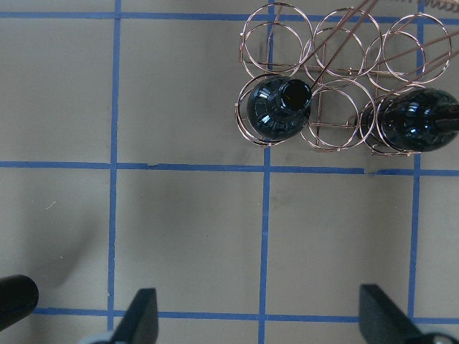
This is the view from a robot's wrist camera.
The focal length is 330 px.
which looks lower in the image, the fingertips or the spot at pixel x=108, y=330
The spot at pixel x=108, y=330 is lower in the image.
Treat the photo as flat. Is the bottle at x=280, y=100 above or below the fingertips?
In the photo, the bottle at x=280, y=100 is above the fingertips.
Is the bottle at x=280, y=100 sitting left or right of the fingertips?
Right, no doubt.
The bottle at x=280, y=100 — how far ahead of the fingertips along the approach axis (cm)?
12.5cm along the approach axis.
